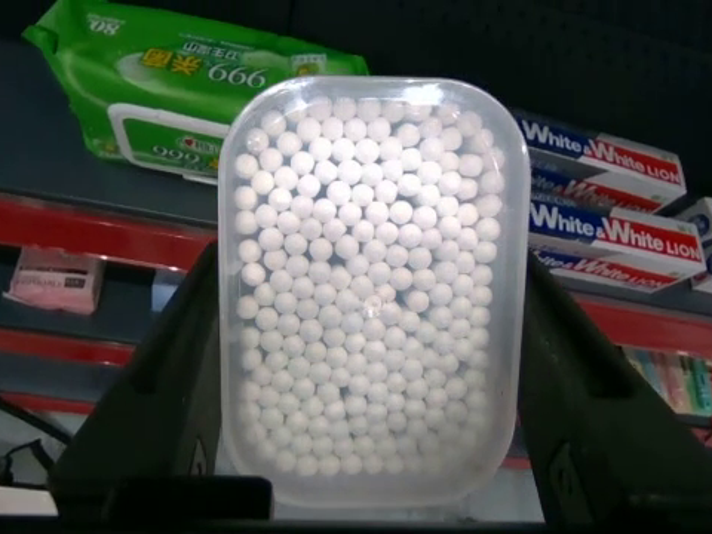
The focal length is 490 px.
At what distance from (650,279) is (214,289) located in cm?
42.9

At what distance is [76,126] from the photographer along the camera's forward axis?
365 millimetres

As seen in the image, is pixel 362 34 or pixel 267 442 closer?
pixel 267 442

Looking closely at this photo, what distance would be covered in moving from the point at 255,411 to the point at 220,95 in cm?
24.0

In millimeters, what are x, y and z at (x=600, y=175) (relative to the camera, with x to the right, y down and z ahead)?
(206, -78, 431)

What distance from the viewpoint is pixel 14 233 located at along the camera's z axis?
34.8 cm

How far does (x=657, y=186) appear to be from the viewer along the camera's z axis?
1.449ft

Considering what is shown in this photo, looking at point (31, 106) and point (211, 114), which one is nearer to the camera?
point (211, 114)

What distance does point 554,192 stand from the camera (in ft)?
1.488

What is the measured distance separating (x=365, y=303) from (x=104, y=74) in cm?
25.7

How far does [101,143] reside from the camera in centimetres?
33.5

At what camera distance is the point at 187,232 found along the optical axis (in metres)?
0.358

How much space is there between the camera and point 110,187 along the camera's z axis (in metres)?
0.352

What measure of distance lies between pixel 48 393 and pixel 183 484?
116.8 cm

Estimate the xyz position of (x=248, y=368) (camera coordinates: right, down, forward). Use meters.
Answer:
(-0.023, 0.022, 0.103)

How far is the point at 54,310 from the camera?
0.695 metres

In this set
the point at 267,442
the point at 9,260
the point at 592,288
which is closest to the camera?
the point at 267,442

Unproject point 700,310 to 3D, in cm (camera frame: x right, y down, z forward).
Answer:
(30.8, 3.9, 46.2)

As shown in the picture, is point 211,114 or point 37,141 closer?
point 211,114

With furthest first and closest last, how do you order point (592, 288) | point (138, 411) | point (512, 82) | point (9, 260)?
point (9, 260), point (512, 82), point (592, 288), point (138, 411)

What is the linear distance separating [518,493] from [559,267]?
3.544ft

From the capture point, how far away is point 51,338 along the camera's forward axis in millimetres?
683

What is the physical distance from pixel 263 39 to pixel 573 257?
286 mm
